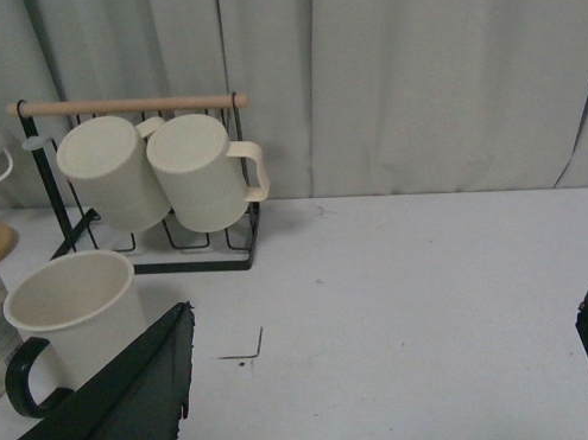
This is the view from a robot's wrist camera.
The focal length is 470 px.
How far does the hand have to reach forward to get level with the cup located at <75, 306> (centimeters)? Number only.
23.0
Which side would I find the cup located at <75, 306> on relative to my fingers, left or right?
left
